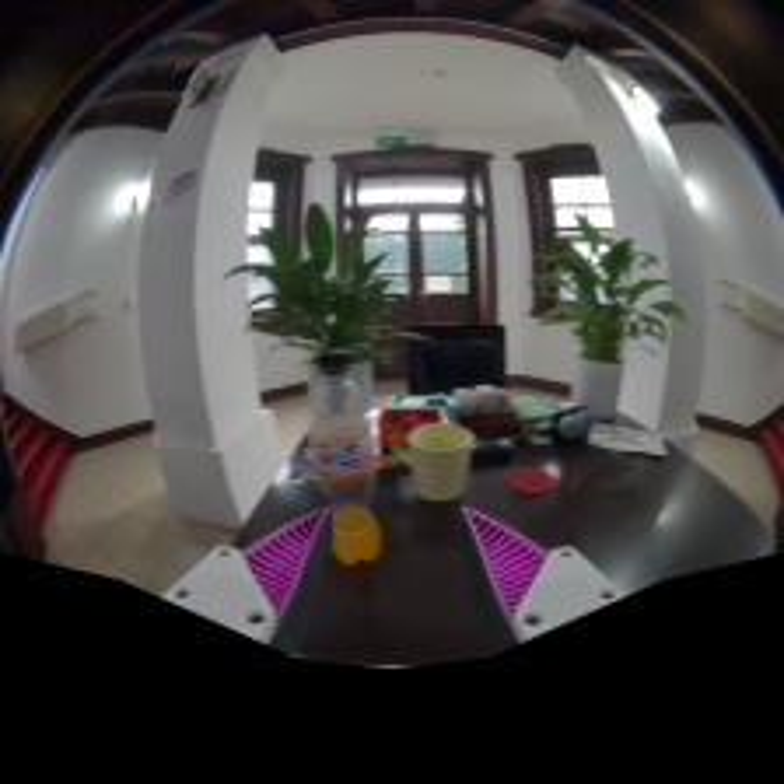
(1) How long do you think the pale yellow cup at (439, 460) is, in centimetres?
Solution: Approximately 11.4 cm.
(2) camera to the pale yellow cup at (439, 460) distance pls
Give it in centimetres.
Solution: Approximately 41.4 cm.
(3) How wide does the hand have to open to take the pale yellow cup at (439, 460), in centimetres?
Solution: Approximately 8.1 cm.
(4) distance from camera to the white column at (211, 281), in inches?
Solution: Approximately 41.2 in.
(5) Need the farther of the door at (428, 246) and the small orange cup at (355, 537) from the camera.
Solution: The door.
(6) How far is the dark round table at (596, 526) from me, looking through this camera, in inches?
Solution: Approximately 13.9 in.
